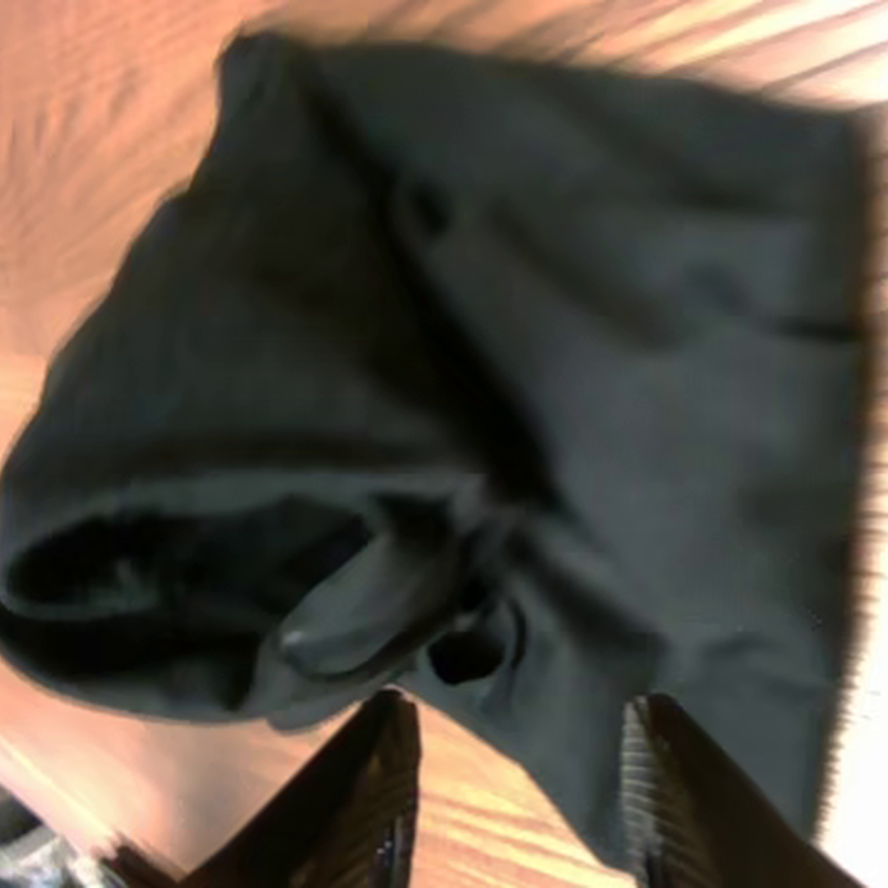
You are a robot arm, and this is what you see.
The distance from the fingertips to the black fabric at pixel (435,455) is 8 cm.
